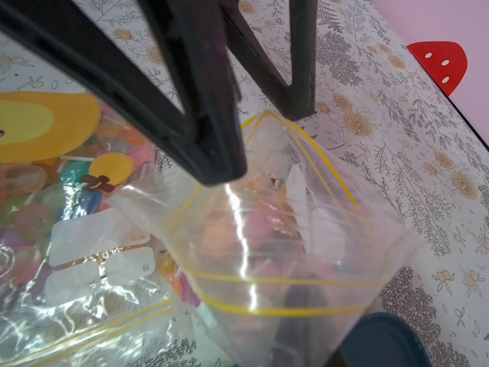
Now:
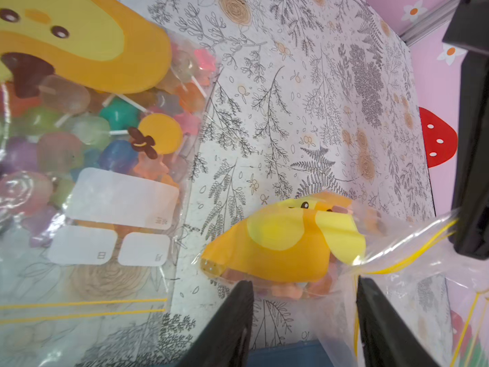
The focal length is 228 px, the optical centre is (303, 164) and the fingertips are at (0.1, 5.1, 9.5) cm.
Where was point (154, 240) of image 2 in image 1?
[135, 254]
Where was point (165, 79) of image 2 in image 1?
[102, 127]
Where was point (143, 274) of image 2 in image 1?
[136, 287]
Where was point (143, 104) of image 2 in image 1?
[91, 155]
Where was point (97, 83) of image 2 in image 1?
[38, 155]
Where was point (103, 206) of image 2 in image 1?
[77, 245]
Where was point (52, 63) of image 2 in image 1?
out of view
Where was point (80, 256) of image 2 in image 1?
[74, 293]
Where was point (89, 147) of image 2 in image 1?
[56, 208]
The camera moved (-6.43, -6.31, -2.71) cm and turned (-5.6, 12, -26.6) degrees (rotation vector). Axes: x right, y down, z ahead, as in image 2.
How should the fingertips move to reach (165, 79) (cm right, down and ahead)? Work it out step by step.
Match in image 1: (102, 127)
Lens distortion: small
With the camera's turn undone = (102, 127) rotated by (5.6, -12, 26.6) degrees = (44, -34)
Disparity in x = 44 - 165 = -121 px
Pixels from centre = 44 - 303 = -259 px
Depth = (focal length × move right - pixels from centre × move ahead) / disparity = (228 × (-6.43) - (-259) × (-2.71)) / (-121) = (-1466.04 - 701.89) / (-121) = -2167.93 / (-121) = 17.9 cm
Right of the camera ≈ -10.8 cm
Down from the camera ≈ -6.2 cm
From the fingertips = (right, down, depth) - fingertips = (-10.8, -6.2, 17.9) - (0.1, 5.1, 9.5) = (-10.9, -11.3, 8.4) cm
Between the fingers? no
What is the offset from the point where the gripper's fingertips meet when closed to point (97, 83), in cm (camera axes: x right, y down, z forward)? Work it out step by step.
Match in image 1: (38, 155)
Lens distortion: small
With the camera's turn undone = (38, 155) rotated by (5.6, -12, 26.6) degrees = (-72, -53)
Disparity in x = -72 - 97 = -169 px
Pixels from centre = -72 - 303 = -375 px
Depth = (focal length × move right - pixels from centre × move ahead) / disparity = (228 × (-6.43) - (-375) × (-2.71)) / (-169) = (-1466.04 - 1016.25) / (-169) = -2482.29 / (-169) = 14.7 cm
Right of the camera ≈ -13.3 cm
Down from the camera ≈ -4.9 cm
From the fingertips = (right, down, depth) - fingertips = (-13.3, -4.9, 14.7) - (0.1, 5.1, 9.5) = (-13.4, -10.0, 5.2) cm
Between the fingers? no
